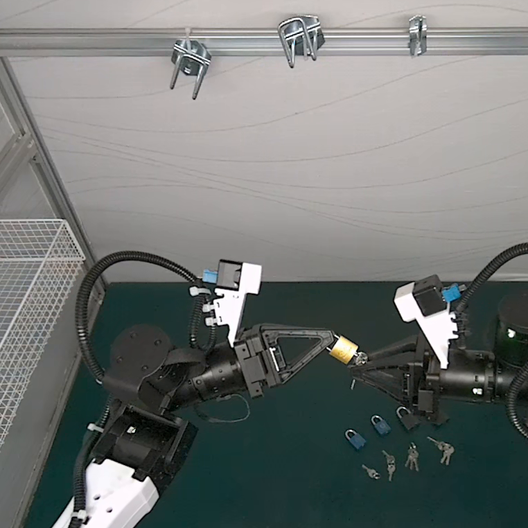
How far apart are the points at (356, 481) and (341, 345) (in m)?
0.445
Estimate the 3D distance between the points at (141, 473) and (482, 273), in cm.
37.9
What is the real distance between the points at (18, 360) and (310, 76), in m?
0.654
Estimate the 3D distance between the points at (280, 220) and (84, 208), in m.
0.425
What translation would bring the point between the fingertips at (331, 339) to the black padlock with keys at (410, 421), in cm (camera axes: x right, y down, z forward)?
16.3, 16.9, 43.0
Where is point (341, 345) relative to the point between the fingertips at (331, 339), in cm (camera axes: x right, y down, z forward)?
1.1, 0.6, 0.1
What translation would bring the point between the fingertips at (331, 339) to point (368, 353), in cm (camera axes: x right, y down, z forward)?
4.2, 1.5, 1.0
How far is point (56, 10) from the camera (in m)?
0.810
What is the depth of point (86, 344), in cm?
45.1
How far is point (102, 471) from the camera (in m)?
0.492
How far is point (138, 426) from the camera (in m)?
0.528
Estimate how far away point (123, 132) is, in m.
0.971
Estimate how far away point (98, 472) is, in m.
0.490
